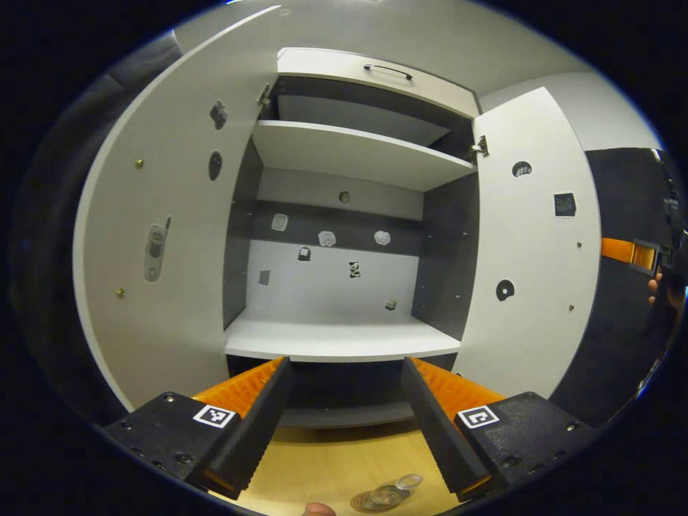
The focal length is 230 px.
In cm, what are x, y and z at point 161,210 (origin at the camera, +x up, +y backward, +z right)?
(4.3, -13.5, -14.4)

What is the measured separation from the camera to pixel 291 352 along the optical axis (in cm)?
33.2

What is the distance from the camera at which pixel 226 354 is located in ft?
1.020

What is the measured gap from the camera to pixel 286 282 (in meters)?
0.590

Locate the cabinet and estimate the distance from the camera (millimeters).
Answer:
[350, 336], 440 millimeters

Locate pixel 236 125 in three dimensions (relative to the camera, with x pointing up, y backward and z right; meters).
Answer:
(0.208, -0.241, -0.150)

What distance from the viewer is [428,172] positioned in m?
0.497

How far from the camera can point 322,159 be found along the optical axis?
19.78 inches

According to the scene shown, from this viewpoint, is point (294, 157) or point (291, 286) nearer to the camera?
point (294, 157)

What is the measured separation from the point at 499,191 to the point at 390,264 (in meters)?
0.368

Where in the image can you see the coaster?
(368, 503)

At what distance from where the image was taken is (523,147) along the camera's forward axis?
27.2 centimetres

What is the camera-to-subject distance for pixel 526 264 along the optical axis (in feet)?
0.908

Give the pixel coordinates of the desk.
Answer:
(335, 466)

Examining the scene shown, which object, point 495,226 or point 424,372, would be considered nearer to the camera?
point 424,372

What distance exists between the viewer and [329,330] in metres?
0.475

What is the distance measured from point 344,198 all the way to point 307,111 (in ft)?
0.994

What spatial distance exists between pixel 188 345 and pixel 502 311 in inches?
17.63

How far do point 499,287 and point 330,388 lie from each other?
452mm

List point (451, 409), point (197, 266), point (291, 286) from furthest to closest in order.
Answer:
point (291, 286) > point (197, 266) > point (451, 409)
